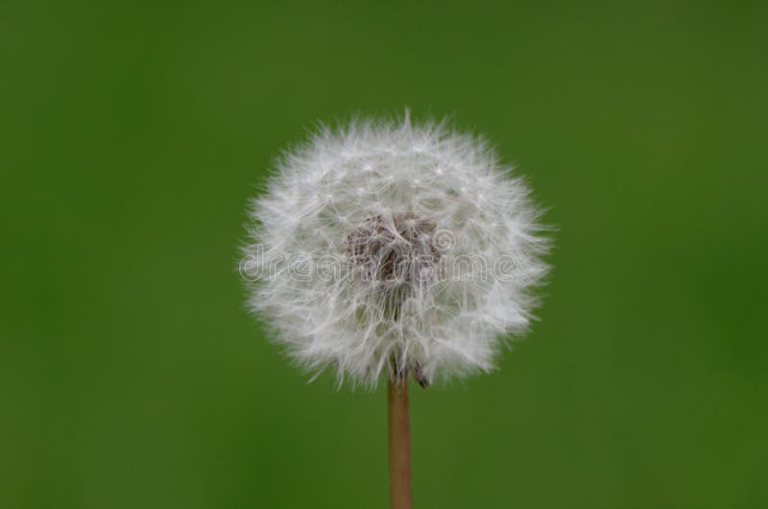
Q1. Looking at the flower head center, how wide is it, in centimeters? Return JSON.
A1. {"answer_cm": 1.3}

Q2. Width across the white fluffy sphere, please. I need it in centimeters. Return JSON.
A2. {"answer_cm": 4.6}

